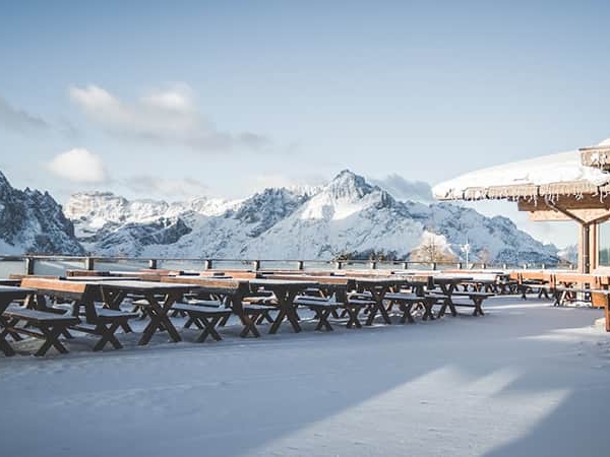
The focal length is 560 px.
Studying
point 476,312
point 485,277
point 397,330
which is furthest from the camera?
point 485,277

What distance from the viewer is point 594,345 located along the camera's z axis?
6326 mm

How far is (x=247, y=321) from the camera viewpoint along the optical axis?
6.51 m

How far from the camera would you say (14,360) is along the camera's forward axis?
15.8 ft

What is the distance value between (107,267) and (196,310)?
987cm

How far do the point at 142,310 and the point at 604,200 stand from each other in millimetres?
13017

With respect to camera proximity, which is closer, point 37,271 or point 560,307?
point 37,271

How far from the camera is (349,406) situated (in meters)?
3.50

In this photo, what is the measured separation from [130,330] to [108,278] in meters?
1.34

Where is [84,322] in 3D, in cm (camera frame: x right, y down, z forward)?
(-276, 118, 712)

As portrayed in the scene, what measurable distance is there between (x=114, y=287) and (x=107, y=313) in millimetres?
495

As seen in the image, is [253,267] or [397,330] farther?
[253,267]

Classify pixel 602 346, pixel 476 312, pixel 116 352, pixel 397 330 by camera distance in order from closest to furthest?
pixel 116 352, pixel 602 346, pixel 397 330, pixel 476 312

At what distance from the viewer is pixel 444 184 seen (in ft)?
33.2

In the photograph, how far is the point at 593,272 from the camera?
53.2ft

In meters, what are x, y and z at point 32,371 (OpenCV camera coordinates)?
(-2.10, 1.10, 4.37)

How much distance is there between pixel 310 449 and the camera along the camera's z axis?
274 centimetres

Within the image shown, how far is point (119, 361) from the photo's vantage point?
16.0ft

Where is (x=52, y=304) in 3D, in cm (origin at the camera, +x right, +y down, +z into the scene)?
(-390, 117, 878)

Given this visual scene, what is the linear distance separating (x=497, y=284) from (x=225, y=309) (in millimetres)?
11130

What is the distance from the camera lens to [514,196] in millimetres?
12816

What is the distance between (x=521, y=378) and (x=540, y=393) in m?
0.52

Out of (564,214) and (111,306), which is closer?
(111,306)
